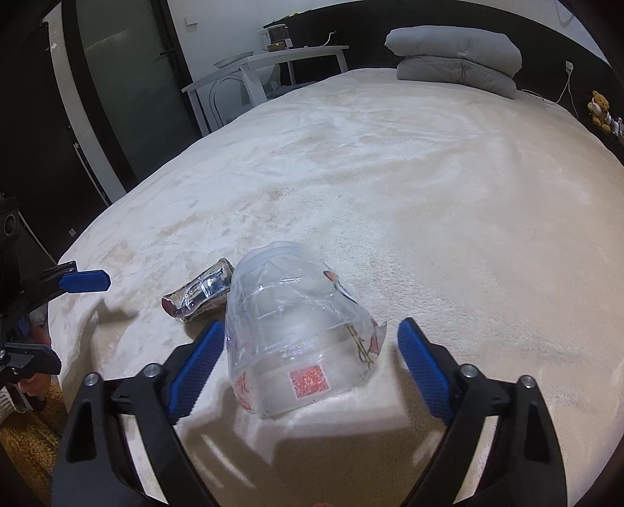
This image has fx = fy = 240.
Q1. the depth at the white desk near (251, 81)?
A: 396 mm B: 806 mm
A1. B: 806 mm

Q2. Pixel (512, 233) is how far from the camera?
A: 149 mm B: 316 mm
A2. A: 149 mm

Q3. Answer this for the image: pixel (300, 94) closer to the camera than pixel (339, 235)?
A: No B: Yes
A3. A: No

Q4. Report the depth value at pixel (321, 181).
A: 249 mm B: 35 mm C: 129 mm D: 67 mm
A4. A: 249 mm

Q5. Which sits closer to the camera, pixel (161, 243) or pixel (311, 89), in this frame?
A: pixel (311, 89) B: pixel (161, 243)
A5. B: pixel (161, 243)

